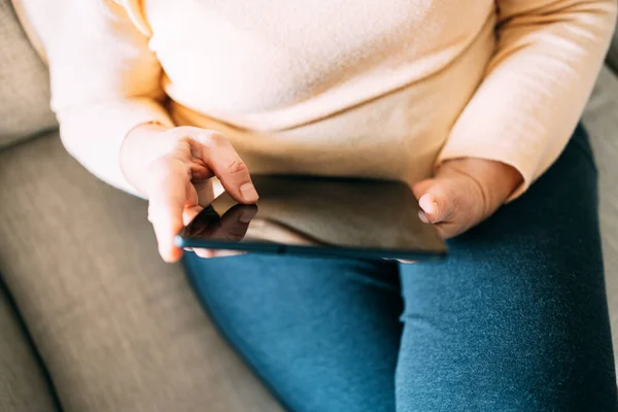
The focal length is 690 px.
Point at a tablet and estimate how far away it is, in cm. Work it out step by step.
Position in the image: (317, 220)
Edge pixels: (185, 227), (435, 231)
Size in the image = √((435 − 185)² + (231 − 227)²) = 250 px
Real size ≈ 23.0 cm
Depth = focal length × real size / size in the image = 690 × 23.0 / 250 = 63.5 cm
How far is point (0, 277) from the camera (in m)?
0.87
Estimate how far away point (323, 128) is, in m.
0.76
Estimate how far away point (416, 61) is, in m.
0.74
